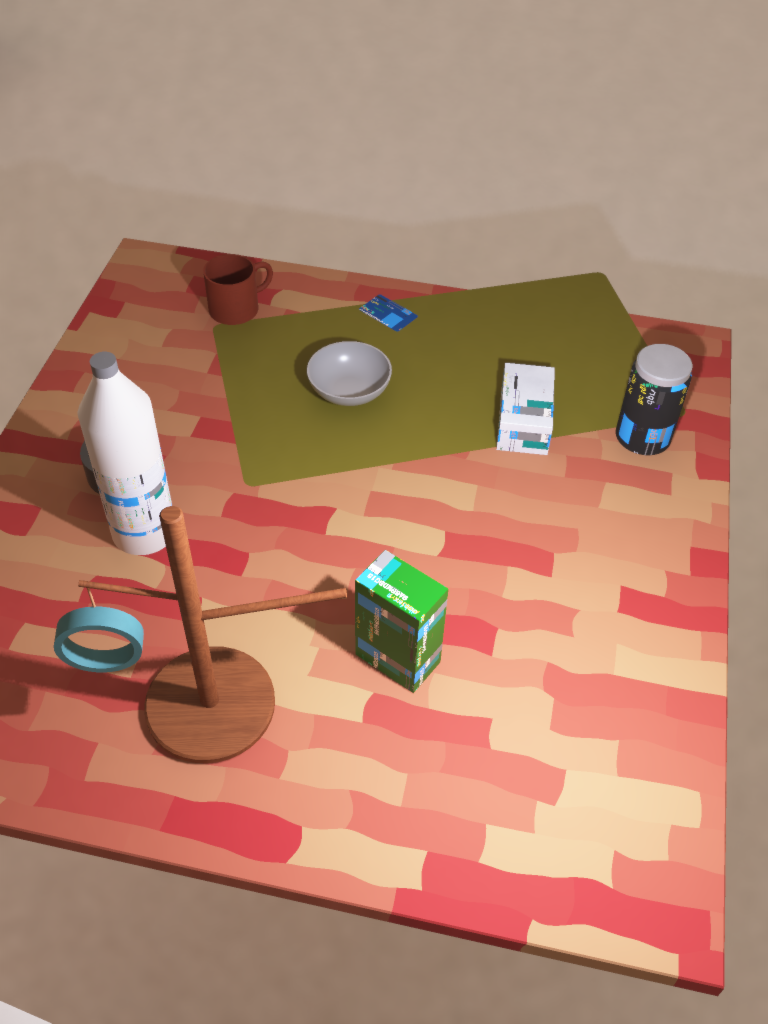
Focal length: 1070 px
distance camera to the mug at (x=233, y=297) ... 1.72 metres
measured distance the jar at (x=654, y=399) to pixel (x=560, y=242) ... 2.04 metres
the bowl at (x=349, y=373) distance to camera ... 1.68 metres
the jar at (x=654, y=399) observed depth ... 1.49 metres
pixel (x=414, y=683) camera distance ... 1.30 metres
pixel (x=463, y=220) camera depth ... 3.47 metres
